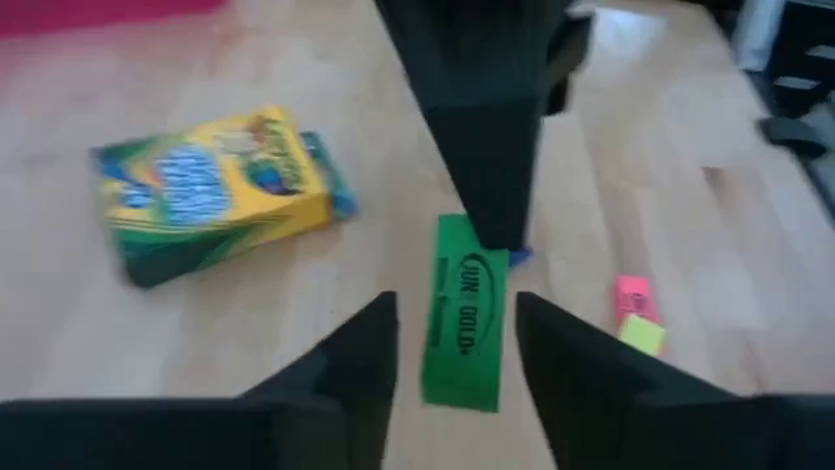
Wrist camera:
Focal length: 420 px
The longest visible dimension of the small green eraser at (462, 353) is 4 centimeters.
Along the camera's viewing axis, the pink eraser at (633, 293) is 24 centimeters out.
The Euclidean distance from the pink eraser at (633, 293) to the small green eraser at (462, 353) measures 18 centimeters.
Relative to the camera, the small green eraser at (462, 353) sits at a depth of 10 centimeters.
